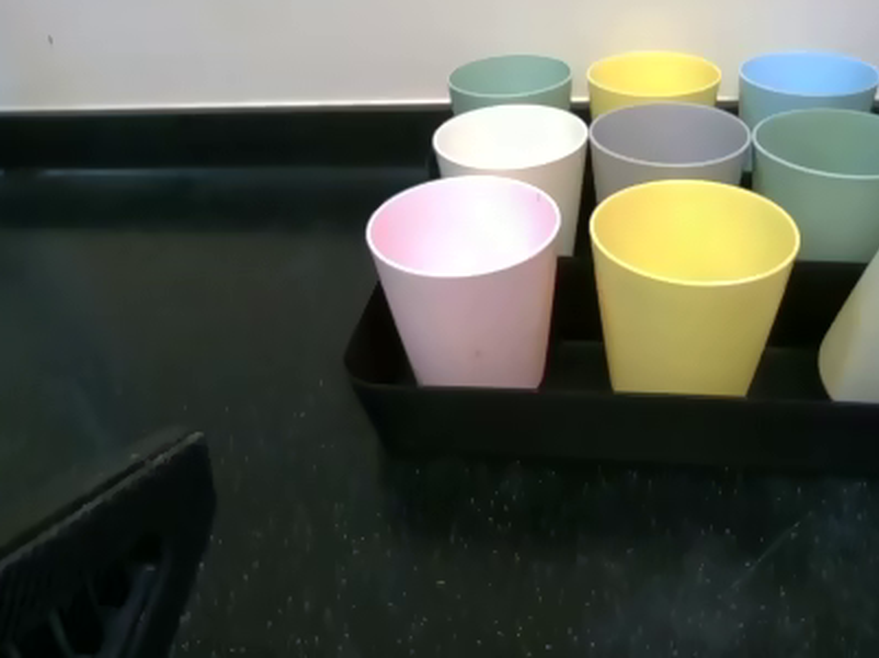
The black tray appears at a camera distance of 11 inches.
The distance from the camera to the yellow cup comes out to 9 inches.
